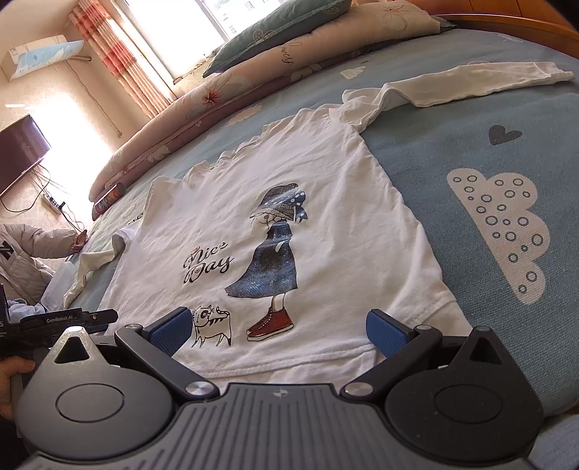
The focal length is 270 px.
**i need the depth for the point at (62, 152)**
1.655 metres

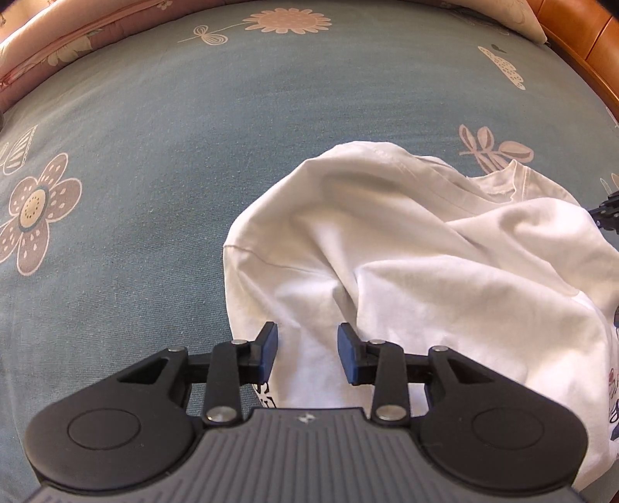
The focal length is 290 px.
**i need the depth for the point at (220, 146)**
0.247 metres

